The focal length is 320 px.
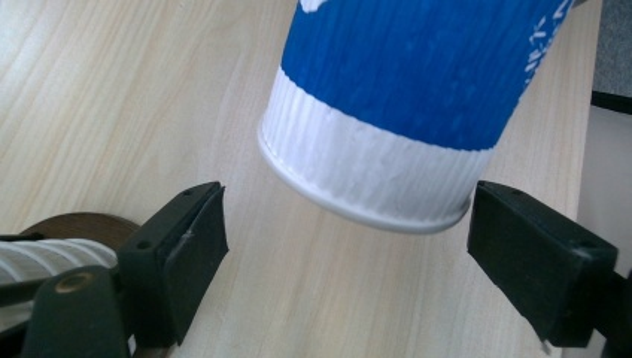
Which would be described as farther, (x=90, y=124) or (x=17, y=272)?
(x=90, y=124)

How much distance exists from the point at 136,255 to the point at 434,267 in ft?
0.555

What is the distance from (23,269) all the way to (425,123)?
0.479ft

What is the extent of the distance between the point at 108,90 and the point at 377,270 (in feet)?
0.665

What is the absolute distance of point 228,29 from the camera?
0.216 m

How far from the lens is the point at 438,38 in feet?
0.211

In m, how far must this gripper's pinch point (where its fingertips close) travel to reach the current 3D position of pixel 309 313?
0.099

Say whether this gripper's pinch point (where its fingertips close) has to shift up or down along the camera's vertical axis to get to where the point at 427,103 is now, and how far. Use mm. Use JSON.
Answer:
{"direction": "up", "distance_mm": 24}

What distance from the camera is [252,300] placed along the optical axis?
0.605 ft

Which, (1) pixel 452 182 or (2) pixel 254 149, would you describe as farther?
(2) pixel 254 149

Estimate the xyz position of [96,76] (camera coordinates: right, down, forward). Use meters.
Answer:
(-0.142, -0.066, 0.207)

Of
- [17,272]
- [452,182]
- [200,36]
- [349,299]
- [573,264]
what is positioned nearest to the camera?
[573,264]

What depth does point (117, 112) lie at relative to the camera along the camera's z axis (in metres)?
0.203

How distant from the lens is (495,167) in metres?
0.201

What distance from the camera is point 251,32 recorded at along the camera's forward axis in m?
0.216

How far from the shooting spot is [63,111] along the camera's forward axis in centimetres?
20.2

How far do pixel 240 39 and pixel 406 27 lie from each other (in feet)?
0.579

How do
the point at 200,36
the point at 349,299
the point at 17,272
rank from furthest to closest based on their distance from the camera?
1. the point at 200,36
2. the point at 349,299
3. the point at 17,272

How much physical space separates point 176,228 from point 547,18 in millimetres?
89

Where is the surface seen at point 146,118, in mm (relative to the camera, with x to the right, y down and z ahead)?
(-107, -38, 203)

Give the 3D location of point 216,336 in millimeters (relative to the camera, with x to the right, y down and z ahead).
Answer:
(-56, 88, 180)

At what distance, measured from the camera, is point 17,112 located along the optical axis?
201 millimetres

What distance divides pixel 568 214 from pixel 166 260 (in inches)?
8.95

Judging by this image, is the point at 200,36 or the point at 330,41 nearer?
the point at 330,41

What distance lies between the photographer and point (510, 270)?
0.079m

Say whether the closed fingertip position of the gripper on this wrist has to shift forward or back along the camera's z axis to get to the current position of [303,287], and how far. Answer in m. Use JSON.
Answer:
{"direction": "forward", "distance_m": 0.073}

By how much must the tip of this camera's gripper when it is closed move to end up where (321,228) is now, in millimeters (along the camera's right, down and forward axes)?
(-7, 22, 79)
